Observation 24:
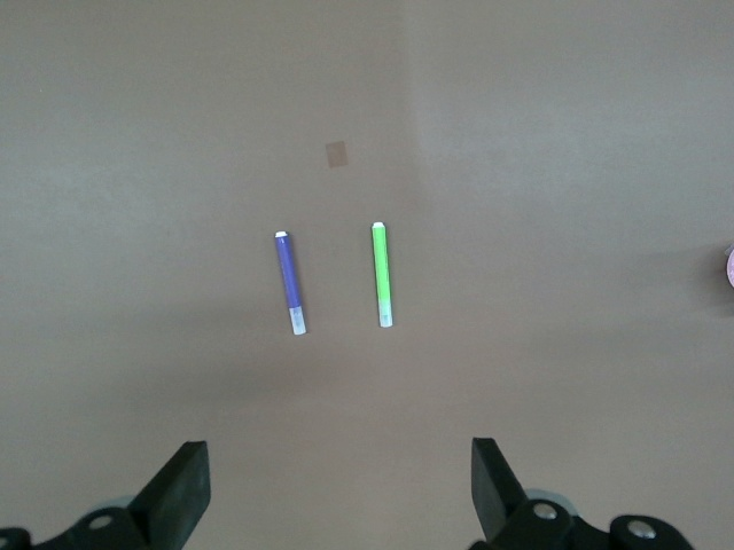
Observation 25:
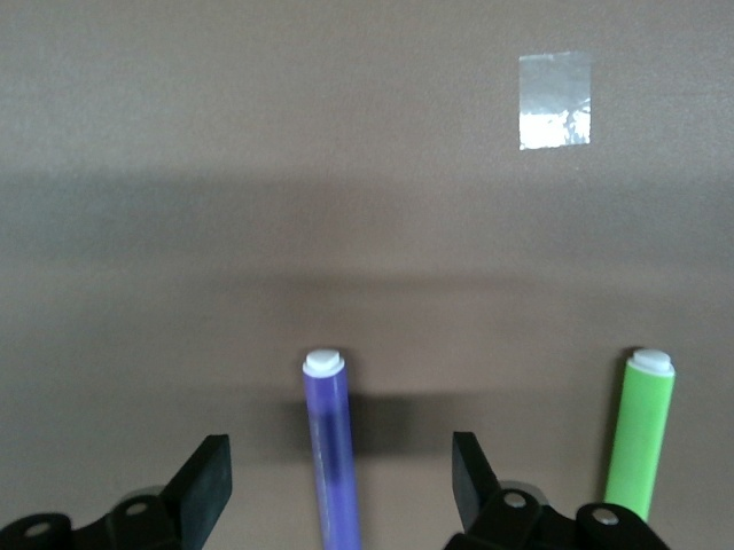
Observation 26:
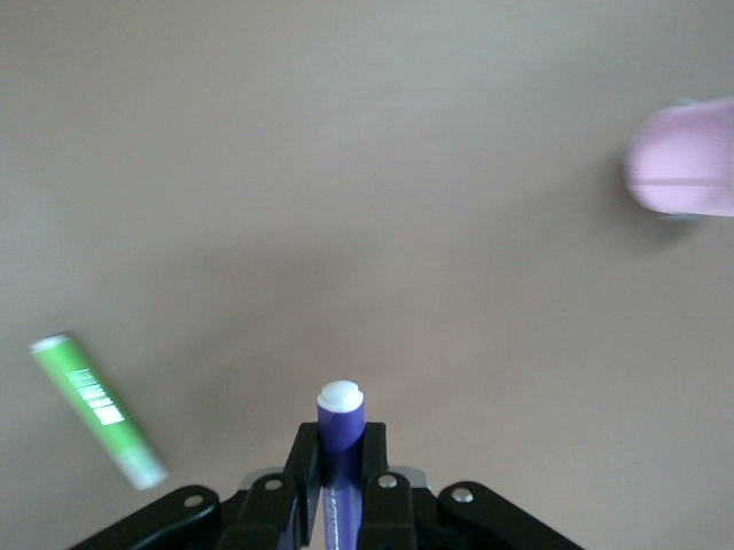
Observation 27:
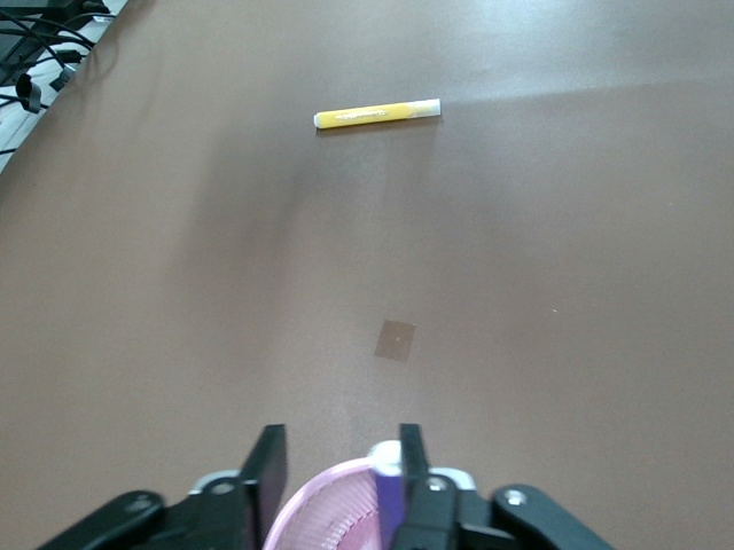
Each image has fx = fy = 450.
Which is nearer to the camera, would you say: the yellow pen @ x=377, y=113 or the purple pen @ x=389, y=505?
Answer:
Should be the purple pen.
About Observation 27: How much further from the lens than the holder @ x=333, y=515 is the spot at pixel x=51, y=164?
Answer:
Something like 31.9 centimetres.
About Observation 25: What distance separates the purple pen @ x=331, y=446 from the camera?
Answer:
16.9 centimetres, roughly.
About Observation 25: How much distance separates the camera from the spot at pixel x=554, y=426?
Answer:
About 17.6 centimetres from the camera.
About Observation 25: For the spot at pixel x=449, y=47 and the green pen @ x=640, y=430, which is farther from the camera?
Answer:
The green pen @ x=640, y=430 is the more distant one.
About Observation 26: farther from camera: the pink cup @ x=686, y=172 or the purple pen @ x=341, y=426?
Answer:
That's the pink cup.
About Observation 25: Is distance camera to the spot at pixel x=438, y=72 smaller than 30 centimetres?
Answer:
Yep.
